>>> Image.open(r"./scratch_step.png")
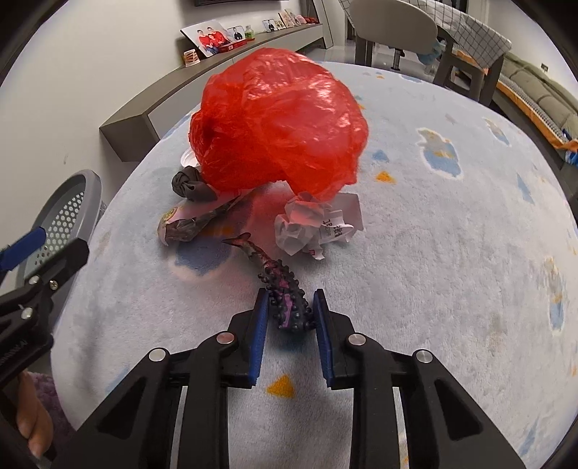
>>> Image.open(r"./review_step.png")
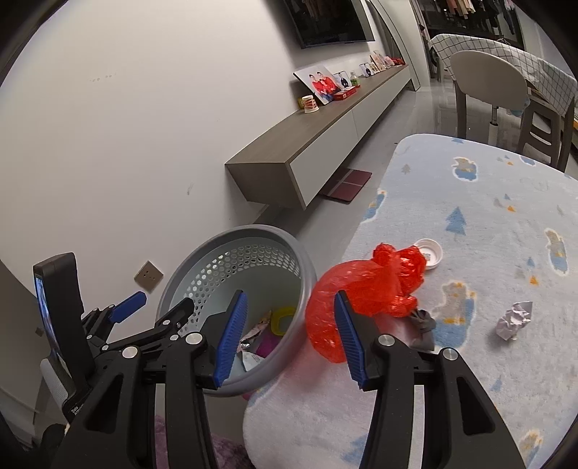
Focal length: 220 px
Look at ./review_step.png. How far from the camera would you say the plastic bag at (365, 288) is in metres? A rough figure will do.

0.14

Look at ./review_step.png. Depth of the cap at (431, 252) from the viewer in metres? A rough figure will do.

0.24

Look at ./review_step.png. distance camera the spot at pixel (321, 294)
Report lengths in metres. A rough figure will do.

0.16

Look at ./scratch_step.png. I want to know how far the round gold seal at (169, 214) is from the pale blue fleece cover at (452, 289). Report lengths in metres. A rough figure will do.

0.20

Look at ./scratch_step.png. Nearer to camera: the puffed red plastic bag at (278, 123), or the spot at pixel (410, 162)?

puffed red plastic bag at (278, 123)

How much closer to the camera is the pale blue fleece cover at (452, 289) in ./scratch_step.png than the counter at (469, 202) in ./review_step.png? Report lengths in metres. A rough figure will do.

0.14

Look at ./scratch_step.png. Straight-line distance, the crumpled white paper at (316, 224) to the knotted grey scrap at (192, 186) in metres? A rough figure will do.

0.08

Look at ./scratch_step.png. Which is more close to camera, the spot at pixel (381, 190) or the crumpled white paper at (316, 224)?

crumpled white paper at (316, 224)

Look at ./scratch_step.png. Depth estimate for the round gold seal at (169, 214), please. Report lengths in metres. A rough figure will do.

0.14

